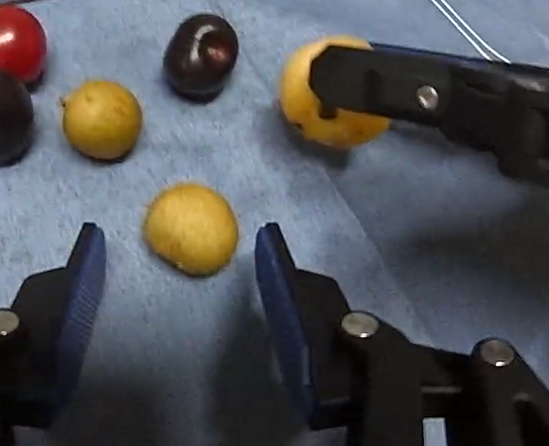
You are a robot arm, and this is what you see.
Need to know how much deeper point (11,23) is than point (344,315). I need it in cm.
=> Depth difference is 4.3 cm.
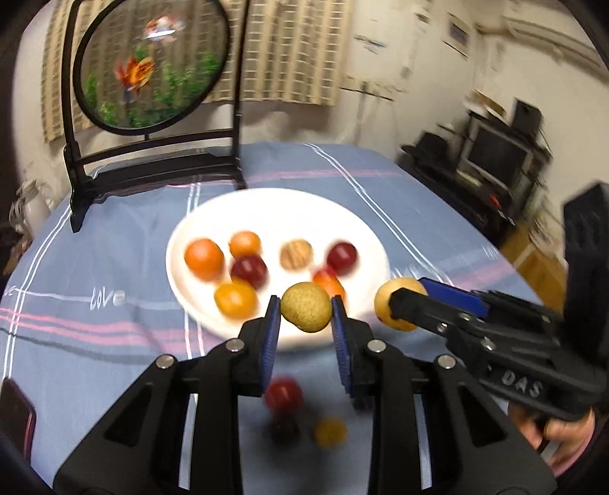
Need to know how much deeper point (288,99) is than point (221,368). I need it in cm.
=> Depth difference is 73.8 cm.
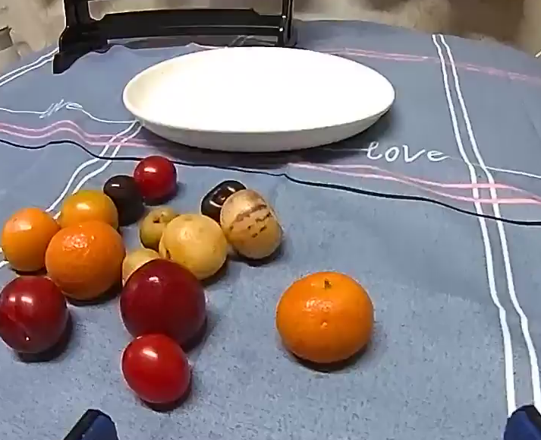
Need to know how much deeper point (305,161) is than point (212,400). I need it in cm.
=> Depth difference is 17.1 cm.
